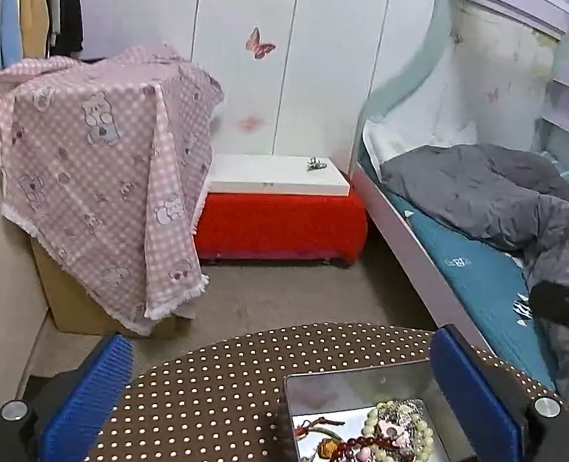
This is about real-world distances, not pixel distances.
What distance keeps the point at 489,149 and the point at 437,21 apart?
2.079 feet

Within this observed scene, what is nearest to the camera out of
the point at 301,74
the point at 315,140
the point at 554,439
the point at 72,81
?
the point at 554,439

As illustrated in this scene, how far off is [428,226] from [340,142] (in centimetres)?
68.9

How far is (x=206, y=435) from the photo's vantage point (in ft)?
0.883

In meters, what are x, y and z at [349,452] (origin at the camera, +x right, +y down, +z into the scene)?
(0.053, 0.179, 0.263)

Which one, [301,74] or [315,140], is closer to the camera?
[301,74]

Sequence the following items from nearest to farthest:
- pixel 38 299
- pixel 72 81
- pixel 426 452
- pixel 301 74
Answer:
pixel 426 452 < pixel 72 81 < pixel 38 299 < pixel 301 74

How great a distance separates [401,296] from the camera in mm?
1558

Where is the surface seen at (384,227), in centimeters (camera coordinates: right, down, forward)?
(38.8, -1.4, 142.9)

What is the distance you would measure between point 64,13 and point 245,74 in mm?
790

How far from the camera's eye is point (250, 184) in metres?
1.430

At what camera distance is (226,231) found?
145.3cm

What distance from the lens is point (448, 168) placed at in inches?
55.47

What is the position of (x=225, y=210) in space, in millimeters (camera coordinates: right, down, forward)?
(-223, -78, 1405)

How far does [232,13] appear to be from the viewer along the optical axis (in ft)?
4.382

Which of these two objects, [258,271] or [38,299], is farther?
[258,271]

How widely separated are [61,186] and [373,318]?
118.3 centimetres

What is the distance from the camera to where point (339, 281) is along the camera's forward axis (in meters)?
1.601

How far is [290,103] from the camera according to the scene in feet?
5.204

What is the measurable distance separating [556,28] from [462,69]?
73.5cm

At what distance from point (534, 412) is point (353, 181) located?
173.4 cm

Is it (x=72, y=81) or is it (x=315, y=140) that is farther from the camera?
(x=315, y=140)

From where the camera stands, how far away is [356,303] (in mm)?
1492
